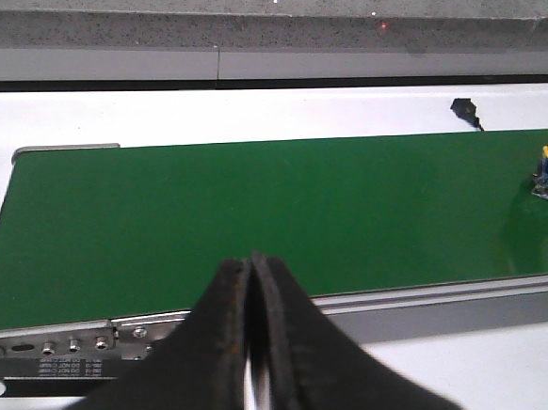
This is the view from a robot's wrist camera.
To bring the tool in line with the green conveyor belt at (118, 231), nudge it left.
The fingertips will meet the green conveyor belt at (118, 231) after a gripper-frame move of 0.084 m left, 0.068 m down and 0.186 m forward.
